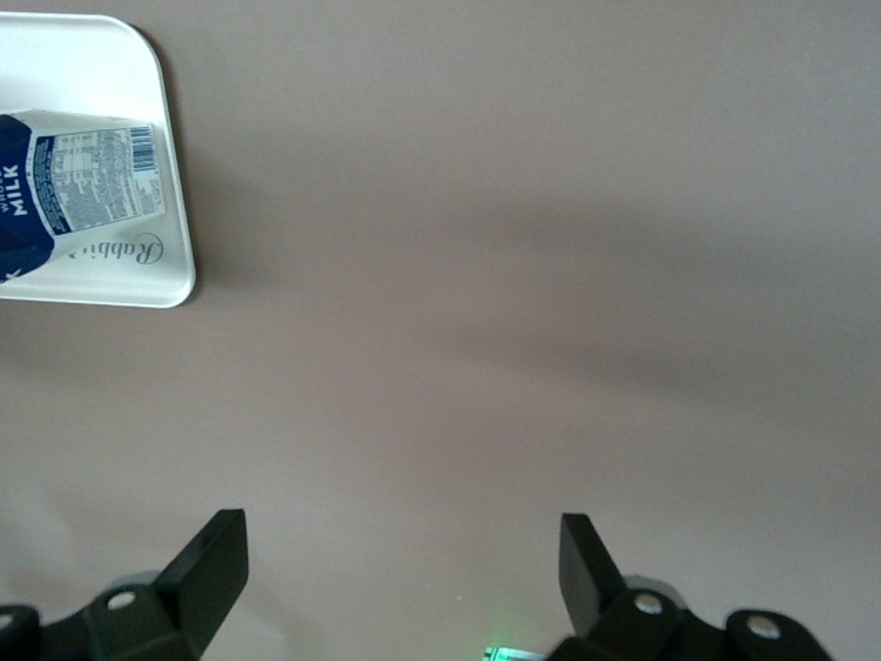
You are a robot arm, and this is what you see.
[request] How far forward until the jaws are level with the tray located at column 65, row 62? Roughly is fine. Don't use digits.
[reply] Twenty-six centimetres.
[request] sideways and vertical correction to aim the gripper at the tray located at column 65, row 62? Roughly is fine. Don't use digits.
[reply] Left: twenty-seven centimetres, up: twenty-three centimetres.
